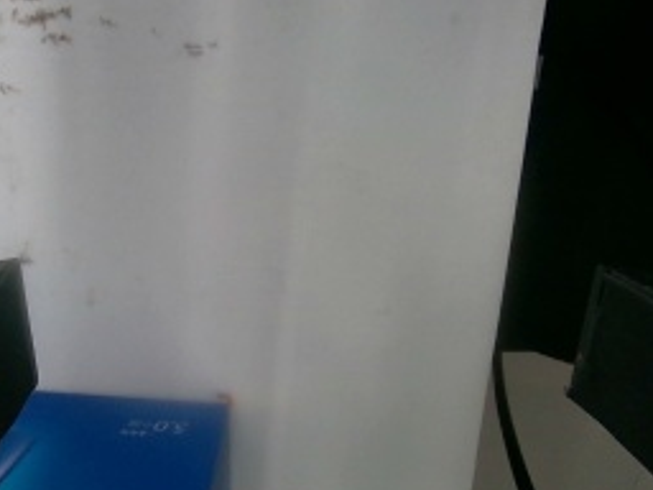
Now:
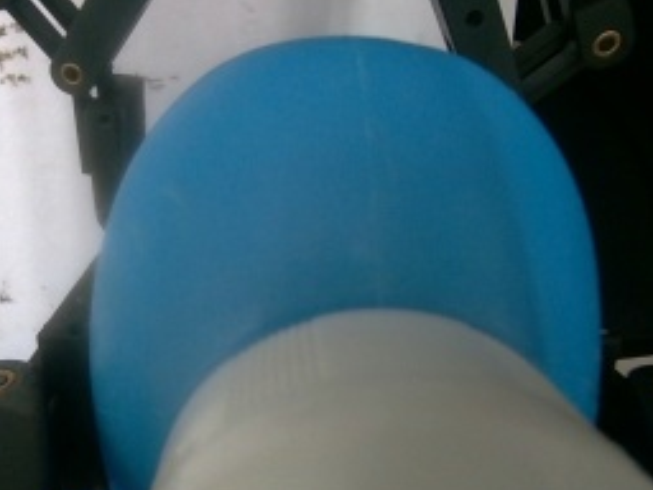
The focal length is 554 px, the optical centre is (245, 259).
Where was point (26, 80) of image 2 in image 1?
[67, 40]
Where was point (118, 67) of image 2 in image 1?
[161, 32]
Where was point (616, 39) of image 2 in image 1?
moved
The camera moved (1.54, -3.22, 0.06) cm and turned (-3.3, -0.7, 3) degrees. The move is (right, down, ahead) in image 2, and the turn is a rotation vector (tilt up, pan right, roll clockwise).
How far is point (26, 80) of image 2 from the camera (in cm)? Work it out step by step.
Match in image 1: (67, 40)
Lens distortion: small
Without the rotation = (67, 40) rotated by (3.3, 0.7, -3) degrees = (58, 13)
Parallax in y = 13 − 80 = -67 px
Pixels from centre = 13 − 259 = -246 px
Depth = (focal length × move down − pixels from centre × move ahead) / parallax = (554 × (-3.22) − (-246) × 0.06) / (-67) = (-1783.88 − (-14.76)) / (-67) = -1769.12 / (-67) = 26.4 cm
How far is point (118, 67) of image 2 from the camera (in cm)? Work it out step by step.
Match in image 1: (161, 32)
Lens distortion: small
Without the rotation = (161, 32) rotated by (3.3, 0.7, -3) degrees = (153, -1)
Parallax in y = -1 − 67 = -68 px
Pixels from centre = -1 − 259 = -260 px
Depth = (focal length × move down − pixels from centre × move ahead) / parallax = (554 × (-3.22) − (-260) × 0.06) / (-68) = (-1783.88 − (-15.6)) / (-68) = -1768.28 / (-68) = 26.0 cm
